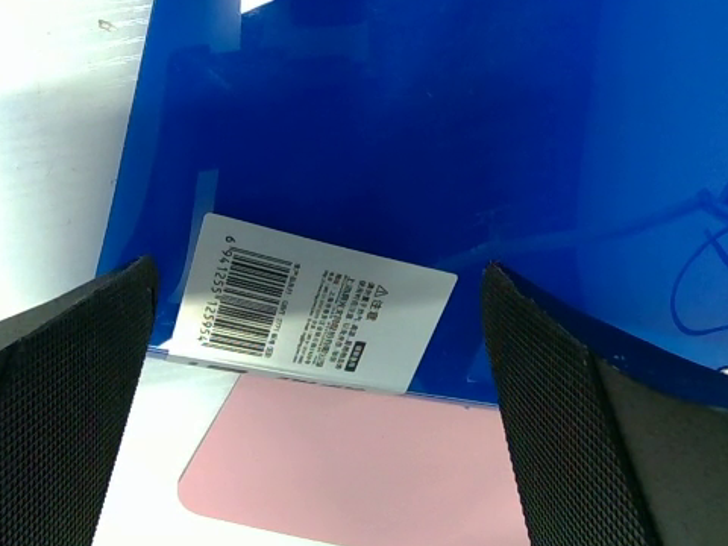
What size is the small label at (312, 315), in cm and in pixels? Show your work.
Real size ≈ 7.6 cm
Edge pixels: (186, 283), (426, 344)
Apparent size = √((426 - 186)² + (344 - 283)²) = 248 px
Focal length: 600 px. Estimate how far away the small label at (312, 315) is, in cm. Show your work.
Depth = focal length × real size / apparent size = 600 × 7.6 / 248 = 18.4 cm
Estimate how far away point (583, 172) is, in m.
0.17
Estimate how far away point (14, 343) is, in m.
0.09
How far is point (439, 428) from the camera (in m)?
0.21
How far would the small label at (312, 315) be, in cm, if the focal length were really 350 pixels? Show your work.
Depth = focal length × real size / apparent size = 350 × 7.6 / 248 = 10.7 cm
